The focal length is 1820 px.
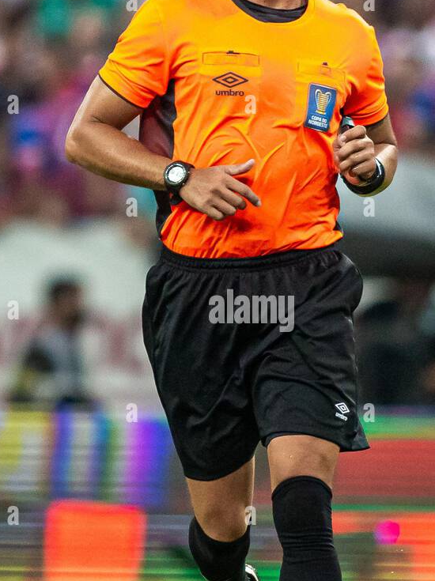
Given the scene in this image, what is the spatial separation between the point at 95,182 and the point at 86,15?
2.05 meters

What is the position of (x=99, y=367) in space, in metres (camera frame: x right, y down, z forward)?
(-0.82, 0.53, 12.57)

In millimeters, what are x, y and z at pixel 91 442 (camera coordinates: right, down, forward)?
(-671, 808, 9681)

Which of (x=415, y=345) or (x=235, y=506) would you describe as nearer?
(x=235, y=506)

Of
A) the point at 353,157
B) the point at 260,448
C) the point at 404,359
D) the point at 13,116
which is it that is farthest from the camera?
the point at 13,116

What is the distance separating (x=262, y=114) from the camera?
5.47 m

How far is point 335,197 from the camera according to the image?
18.5 feet

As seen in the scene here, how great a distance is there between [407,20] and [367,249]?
3137mm

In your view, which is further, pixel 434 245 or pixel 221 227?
pixel 434 245

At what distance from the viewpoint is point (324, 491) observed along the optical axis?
206 inches

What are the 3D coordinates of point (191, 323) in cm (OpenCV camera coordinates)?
(-8, 10, 557)

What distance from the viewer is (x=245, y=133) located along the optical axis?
5.48 metres

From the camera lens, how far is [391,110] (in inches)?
545

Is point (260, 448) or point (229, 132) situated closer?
point (229, 132)

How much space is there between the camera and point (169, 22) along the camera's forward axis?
5.58 meters

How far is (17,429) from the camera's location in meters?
9.73

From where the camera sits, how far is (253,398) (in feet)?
18.1

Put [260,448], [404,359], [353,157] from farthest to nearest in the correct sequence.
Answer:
[404,359] → [260,448] → [353,157]

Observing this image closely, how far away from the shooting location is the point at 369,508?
9378mm

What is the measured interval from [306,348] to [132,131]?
18.6ft

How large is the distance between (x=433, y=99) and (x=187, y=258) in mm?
8975

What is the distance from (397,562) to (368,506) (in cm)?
37

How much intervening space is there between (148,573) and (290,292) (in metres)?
3.95
